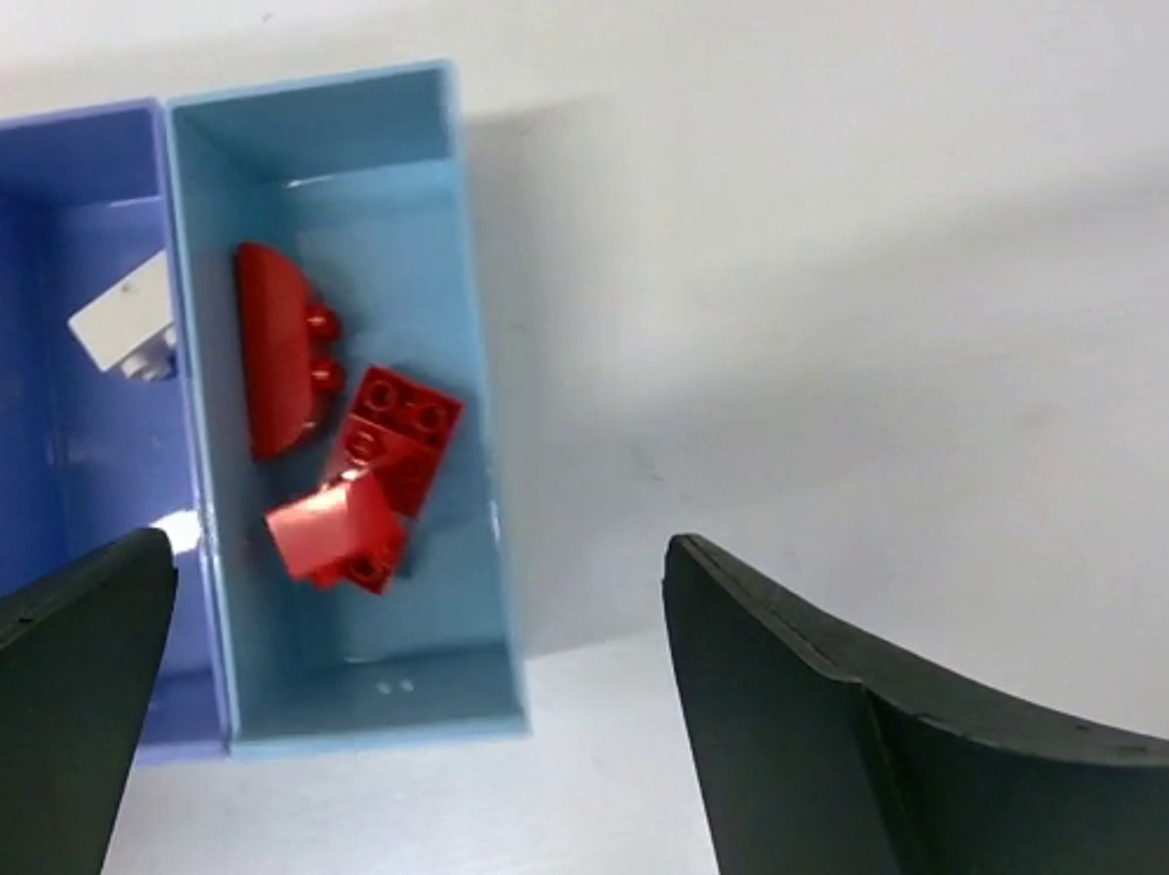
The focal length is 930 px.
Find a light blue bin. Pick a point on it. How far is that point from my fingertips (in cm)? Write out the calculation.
Where the fingertips would meet: pixel (414, 555), depth ≈ 14.9 cm
Light blue bin: pixel (339, 172), depth ≈ 29.7 cm
Forward = object depth - fingertip depth = 29.7 - 14.9 = 14.8 cm
Right of the fingertips ≈ -3.0 cm
Down from the fingertips ≈ -10.4 cm
Distance = sqrt(forward^2 + right^2 + down^2) = sqrt(14.8^2 + (-3.0)^2 + (-10.4)^2) = 18.3 cm
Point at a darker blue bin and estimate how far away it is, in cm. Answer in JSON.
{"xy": [41, 453], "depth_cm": 29.0}
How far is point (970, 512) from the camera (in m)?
0.285
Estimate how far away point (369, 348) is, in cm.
29.6
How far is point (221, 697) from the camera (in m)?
0.228
